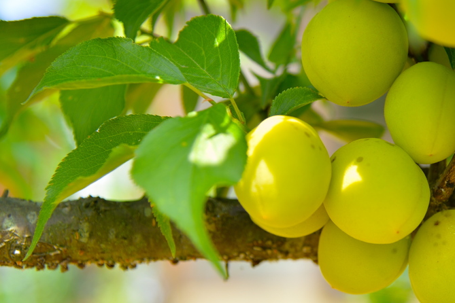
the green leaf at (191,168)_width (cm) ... 3.7
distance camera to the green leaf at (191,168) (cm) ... 23.3
